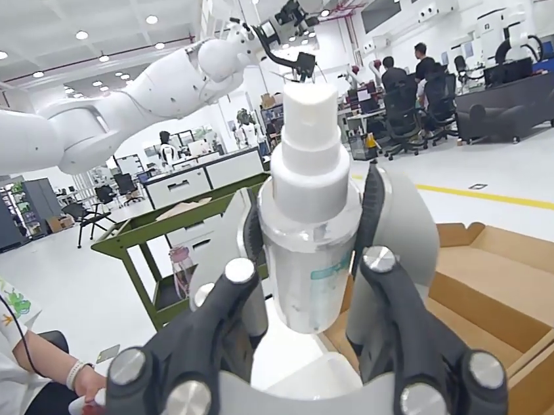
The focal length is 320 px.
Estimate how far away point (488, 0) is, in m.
4.871
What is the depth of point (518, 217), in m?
1.752
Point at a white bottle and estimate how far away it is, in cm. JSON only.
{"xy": [308, 204], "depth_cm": 10.0}
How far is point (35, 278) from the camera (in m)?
3.465
